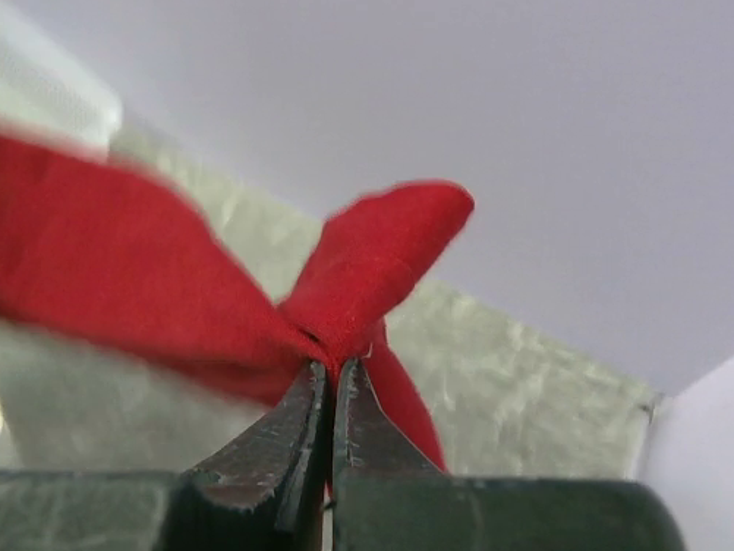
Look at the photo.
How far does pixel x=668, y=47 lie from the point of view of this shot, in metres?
0.423 meters
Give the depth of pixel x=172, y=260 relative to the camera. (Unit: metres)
0.189 meters
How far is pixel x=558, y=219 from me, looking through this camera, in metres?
0.579 meters
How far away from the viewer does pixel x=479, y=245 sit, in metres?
0.656 meters
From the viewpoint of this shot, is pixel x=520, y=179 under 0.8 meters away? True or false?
true
